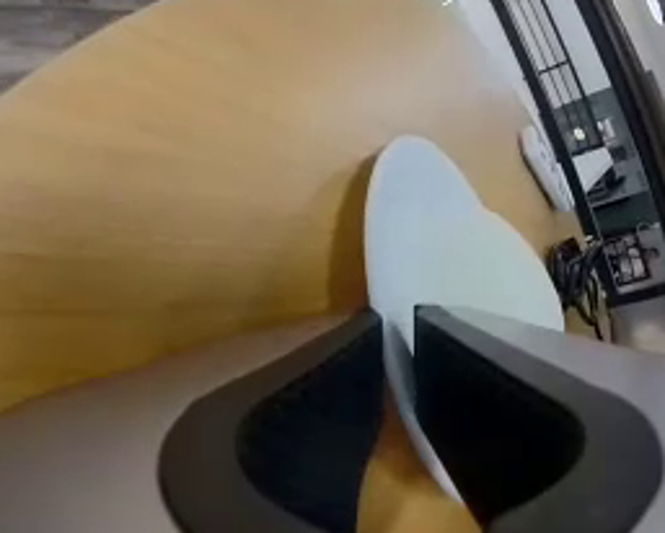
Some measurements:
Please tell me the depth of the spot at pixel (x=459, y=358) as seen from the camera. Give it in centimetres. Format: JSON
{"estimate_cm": 9.5}

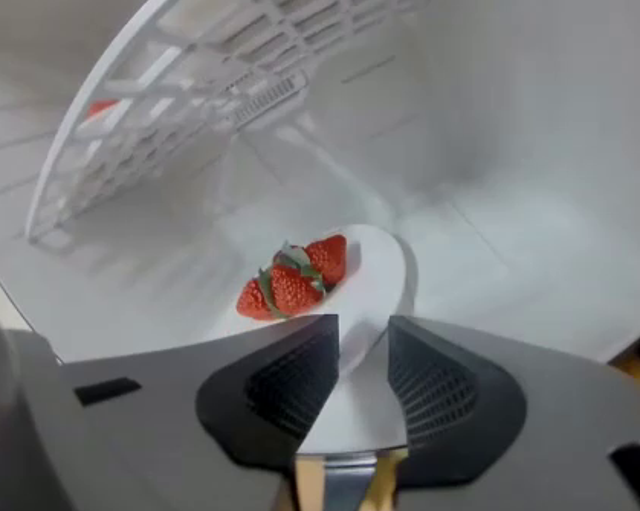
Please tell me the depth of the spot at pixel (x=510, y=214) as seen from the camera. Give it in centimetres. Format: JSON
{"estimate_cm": 12.6}

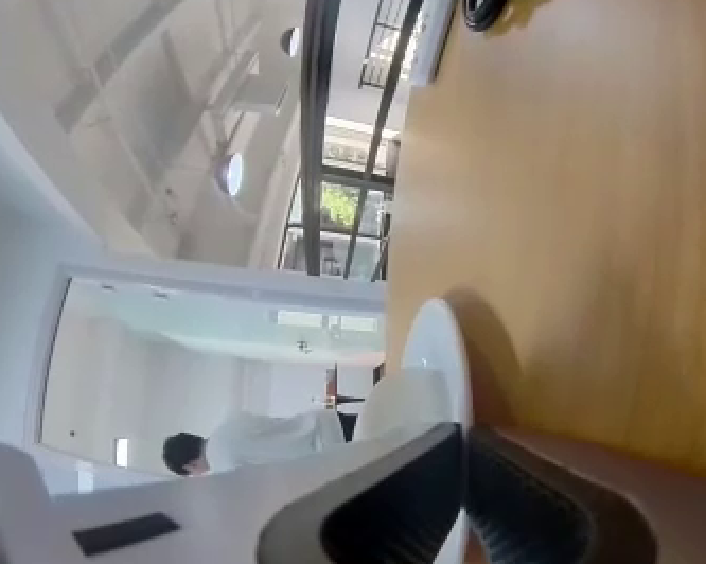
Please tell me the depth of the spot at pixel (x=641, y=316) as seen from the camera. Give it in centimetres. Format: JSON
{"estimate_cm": 5.4}

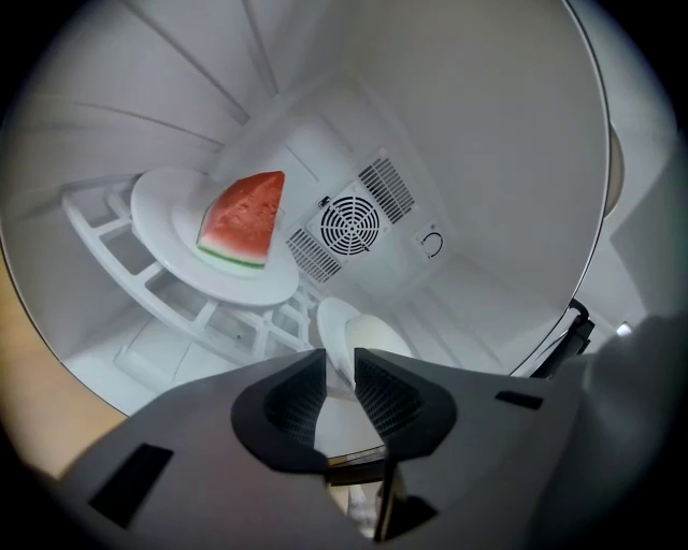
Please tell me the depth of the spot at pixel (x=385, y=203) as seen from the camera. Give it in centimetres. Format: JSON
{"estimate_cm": 20.9}

